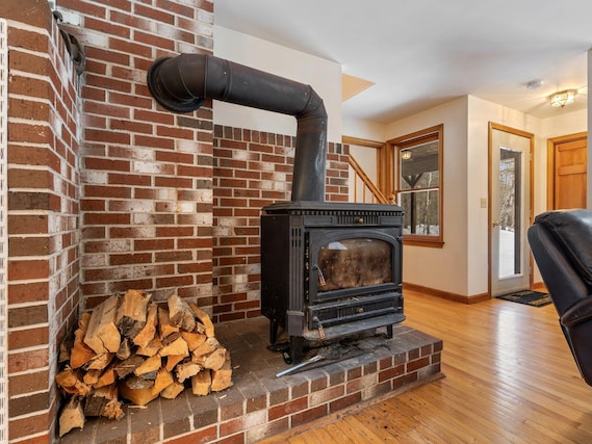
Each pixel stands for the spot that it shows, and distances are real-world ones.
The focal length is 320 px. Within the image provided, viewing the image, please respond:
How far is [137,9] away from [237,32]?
0.81m

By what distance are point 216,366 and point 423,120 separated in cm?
371

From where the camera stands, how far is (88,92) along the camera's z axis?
1506mm

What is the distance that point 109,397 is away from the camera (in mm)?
1184

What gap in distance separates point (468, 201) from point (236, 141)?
8.50ft

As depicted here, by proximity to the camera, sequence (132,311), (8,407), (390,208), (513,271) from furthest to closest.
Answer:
1. (513,271)
2. (390,208)
3. (132,311)
4. (8,407)

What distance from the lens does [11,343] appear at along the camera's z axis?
0.94 meters

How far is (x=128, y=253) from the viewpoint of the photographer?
62.2 inches

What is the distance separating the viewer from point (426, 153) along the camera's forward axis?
401cm

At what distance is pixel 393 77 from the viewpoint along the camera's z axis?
9.66 ft

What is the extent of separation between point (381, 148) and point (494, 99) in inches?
57.0

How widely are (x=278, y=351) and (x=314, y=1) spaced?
204 centimetres

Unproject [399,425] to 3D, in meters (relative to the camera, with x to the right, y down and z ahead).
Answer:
(0.45, 0.88, 1.37)

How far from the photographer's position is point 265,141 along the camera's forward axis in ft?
7.56

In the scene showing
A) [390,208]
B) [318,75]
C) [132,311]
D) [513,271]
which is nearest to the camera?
[132,311]

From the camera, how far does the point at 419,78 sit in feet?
9.75

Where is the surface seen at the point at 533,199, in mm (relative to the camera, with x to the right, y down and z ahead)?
(2995, -289, 3913)

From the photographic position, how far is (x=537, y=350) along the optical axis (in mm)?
2090

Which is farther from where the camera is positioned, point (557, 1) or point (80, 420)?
point (557, 1)

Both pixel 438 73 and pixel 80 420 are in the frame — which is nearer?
pixel 80 420

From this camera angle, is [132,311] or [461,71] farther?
[461,71]

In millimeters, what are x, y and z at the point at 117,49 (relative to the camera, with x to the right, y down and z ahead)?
(-846, -819, 1553)

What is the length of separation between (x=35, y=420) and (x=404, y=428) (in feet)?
4.31
